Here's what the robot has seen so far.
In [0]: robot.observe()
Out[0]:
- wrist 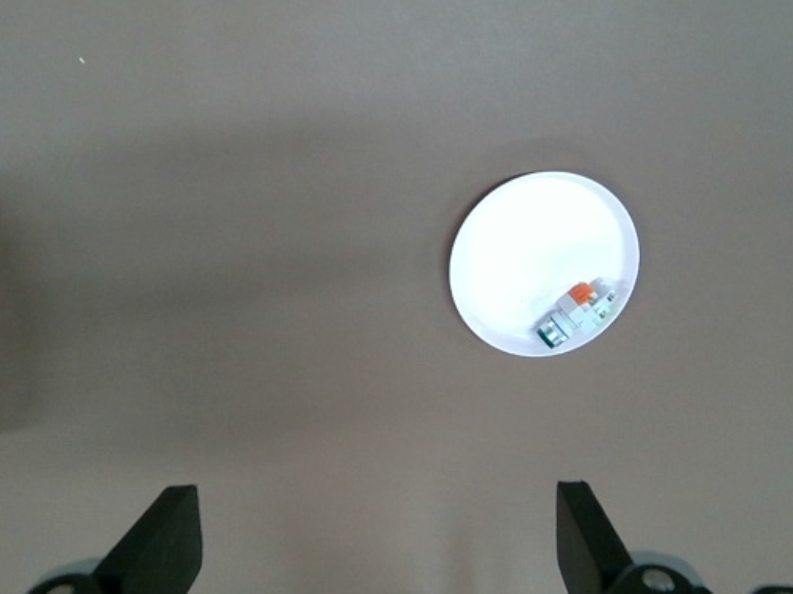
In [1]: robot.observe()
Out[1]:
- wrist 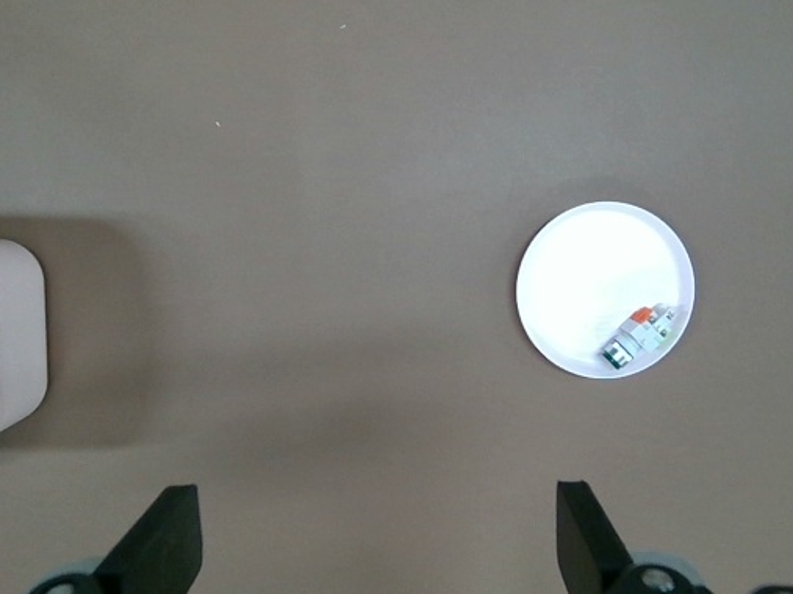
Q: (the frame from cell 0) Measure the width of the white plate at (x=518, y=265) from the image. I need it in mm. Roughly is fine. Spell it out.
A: One hundred eighty-seven millimetres.
